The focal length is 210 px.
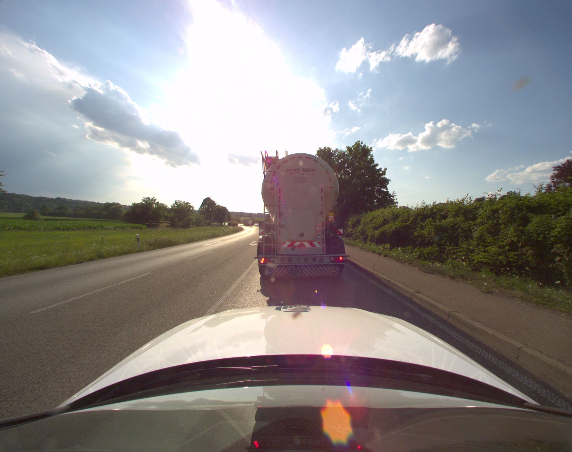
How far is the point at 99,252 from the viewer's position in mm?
10315

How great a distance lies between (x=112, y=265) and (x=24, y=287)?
3131 mm

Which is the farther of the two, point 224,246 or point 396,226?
point 224,246

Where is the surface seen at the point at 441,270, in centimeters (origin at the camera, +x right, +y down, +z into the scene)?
(424, 127, 601)

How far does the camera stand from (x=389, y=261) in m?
8.26

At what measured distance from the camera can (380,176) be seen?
26831mm

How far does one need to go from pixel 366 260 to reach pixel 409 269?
1969 millimetres

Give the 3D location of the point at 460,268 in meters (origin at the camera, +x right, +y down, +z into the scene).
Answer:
(4.60, 1.16, 5.76)

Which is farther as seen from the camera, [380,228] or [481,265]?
[380,228]

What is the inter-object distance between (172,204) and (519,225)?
84.0m

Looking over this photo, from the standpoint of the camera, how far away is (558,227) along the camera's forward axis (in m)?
4.23

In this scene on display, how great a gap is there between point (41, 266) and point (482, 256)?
46.8ft

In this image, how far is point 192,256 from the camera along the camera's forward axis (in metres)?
10.8

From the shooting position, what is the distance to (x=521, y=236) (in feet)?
16.3

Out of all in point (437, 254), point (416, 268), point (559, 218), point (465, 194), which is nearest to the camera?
point (559, 218)

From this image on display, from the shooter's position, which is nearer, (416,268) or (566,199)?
(566,199)

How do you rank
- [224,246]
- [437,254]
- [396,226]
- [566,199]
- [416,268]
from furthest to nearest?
1. [224,246]
2. [396,226]
3. [437,254]
4. [416,268]
5. [566,199]

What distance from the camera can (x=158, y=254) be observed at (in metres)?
11.7

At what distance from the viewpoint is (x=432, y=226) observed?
25.7ft

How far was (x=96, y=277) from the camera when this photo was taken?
21.0ft

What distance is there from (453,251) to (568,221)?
274 centimetres

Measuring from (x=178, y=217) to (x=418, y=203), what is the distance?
80.1 metres

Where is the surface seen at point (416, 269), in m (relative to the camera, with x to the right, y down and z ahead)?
(3.99, 1.37, 6.72)
